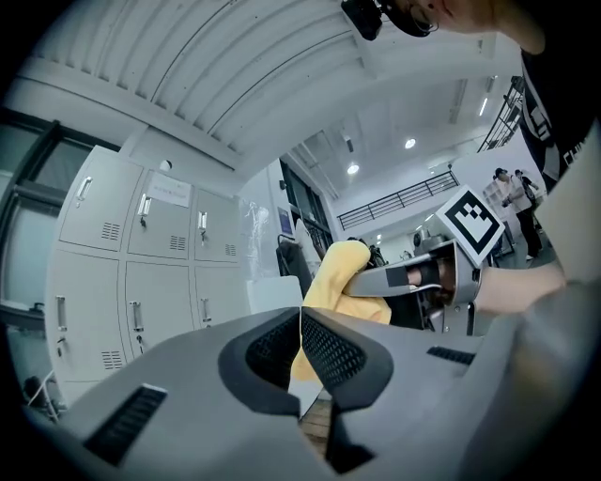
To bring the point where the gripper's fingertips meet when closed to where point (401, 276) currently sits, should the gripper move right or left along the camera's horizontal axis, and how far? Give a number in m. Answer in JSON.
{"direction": "right", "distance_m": 0.098}

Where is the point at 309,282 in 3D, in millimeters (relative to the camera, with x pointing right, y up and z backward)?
(104, -476, -1441)

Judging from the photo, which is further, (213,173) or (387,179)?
(387,179)

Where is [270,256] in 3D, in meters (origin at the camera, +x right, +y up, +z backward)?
(-0.246, -0.174, -1.205)

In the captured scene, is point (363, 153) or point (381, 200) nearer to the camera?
point (363, 153)

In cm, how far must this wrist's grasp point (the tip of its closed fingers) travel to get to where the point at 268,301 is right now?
82.1

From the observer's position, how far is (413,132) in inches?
168.10

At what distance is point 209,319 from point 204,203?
618mm

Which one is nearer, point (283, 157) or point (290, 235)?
point (290, 235)

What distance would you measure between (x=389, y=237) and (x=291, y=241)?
695.6cm

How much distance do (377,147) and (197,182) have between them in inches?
257.35

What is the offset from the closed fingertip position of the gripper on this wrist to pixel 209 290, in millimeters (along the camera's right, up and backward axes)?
(-438, -206, -484)

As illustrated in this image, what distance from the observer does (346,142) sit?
4.00 m

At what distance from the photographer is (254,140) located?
1521mm

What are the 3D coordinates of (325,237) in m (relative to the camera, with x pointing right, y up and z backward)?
(0.945, -0.012, -5.116)

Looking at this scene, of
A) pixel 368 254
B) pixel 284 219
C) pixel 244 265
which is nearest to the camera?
pixel 368 254

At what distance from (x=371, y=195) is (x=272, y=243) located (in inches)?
259.78

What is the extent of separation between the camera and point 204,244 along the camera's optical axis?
2.130 ft

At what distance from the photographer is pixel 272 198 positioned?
228.2 centimetres

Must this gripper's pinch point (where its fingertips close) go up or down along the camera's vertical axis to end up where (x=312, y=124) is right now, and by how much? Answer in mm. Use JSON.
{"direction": "up", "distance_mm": 1234}

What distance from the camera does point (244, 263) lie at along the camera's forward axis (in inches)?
36.80

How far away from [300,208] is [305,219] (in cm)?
47.3

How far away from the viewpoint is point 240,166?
160.0 cm

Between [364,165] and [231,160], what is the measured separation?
614.0cm

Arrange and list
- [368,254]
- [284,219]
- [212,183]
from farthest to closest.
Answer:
[284,219], [212,183], [368,254]

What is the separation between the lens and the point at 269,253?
1207 millimetres

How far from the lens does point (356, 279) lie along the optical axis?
15.5 cm
